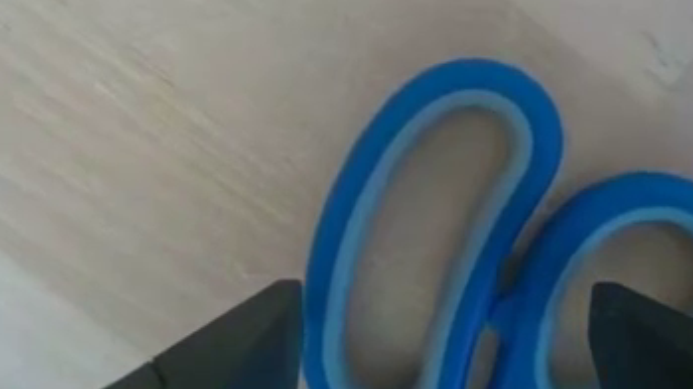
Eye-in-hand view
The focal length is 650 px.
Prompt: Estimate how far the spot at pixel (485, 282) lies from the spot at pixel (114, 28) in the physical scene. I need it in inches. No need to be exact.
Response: 3 inches

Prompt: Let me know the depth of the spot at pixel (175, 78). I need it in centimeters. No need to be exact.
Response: 12 centimeters

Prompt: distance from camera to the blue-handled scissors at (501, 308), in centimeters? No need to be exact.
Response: 12 centimeters

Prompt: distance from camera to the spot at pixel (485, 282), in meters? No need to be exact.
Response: 0.11 meters

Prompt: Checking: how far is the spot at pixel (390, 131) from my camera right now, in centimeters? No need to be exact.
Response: 11 centimeters

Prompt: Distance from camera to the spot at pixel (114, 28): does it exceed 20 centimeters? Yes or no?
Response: no

